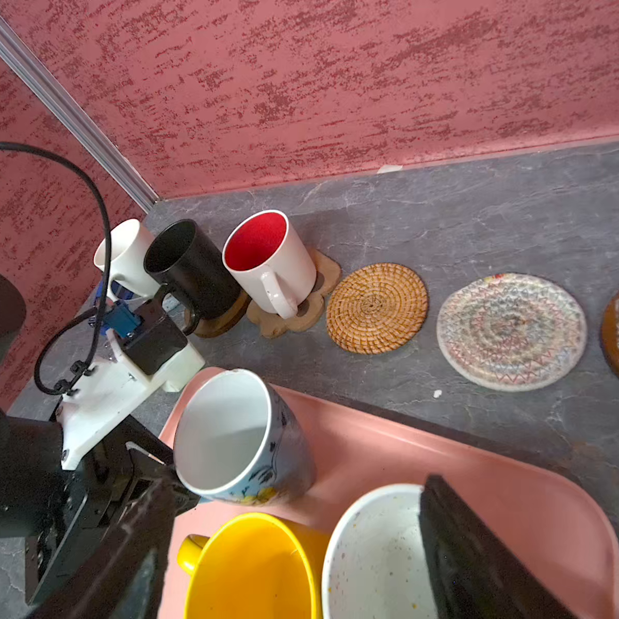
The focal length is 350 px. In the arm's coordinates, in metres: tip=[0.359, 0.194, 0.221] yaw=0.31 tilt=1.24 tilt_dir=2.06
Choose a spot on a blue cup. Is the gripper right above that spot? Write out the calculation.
Blue cup: pixel (242, 434)
Where the gripper would land: (428, 575)
Error right in the picture ≈ -0.113 m
Error up in the picture ≈ 0.088 m
Picture right, in the arm's axes = (cos(yaw), sin(yaw)) = (cos(0.31), sin(0.31)) = (0.952, 0.305)
Picture up, in the arm's axes = (-sin(yaw), cos(yaw)) = (-0.305, 0.952)
Move = error right · picture right + error up · picture up = -0.113 · (0.952, 0.305) + 0.088 · (-0.305, 0.952) = (-0.134, 0.049) m
Target = tip + move = (0.359, 0.194) + (-0.134, 0.049) = (0.225, 0.243) m
Length of the move = √((-0.134)² + 0.049²) = 0.143 m
Lined up (within 0.02 m)? 0.143 ≥ 0.02, so no
